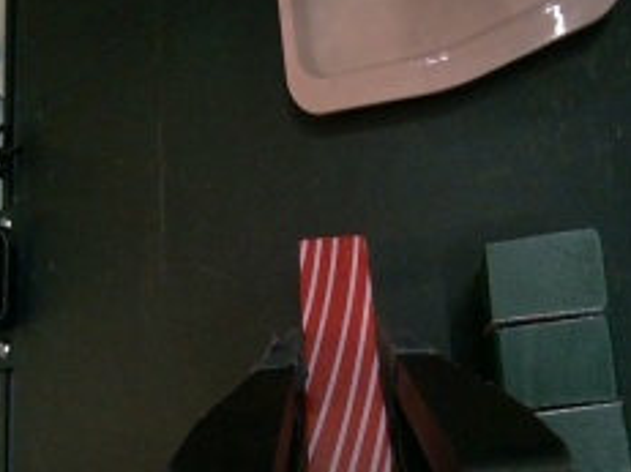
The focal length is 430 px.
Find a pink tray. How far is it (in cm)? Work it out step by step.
Pixel: (361, 25)
Edges: (282, 31), (572, 31)
Size in pixels = 572 - 282 = 290 px
Actual size ≈ 12.9 cm
Depth = focal length × actual size / size in pixels = 430 × 12.9 / 290 = 19.1 cm
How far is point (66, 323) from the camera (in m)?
0.229
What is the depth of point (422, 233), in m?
0.189
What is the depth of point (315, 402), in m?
0.116
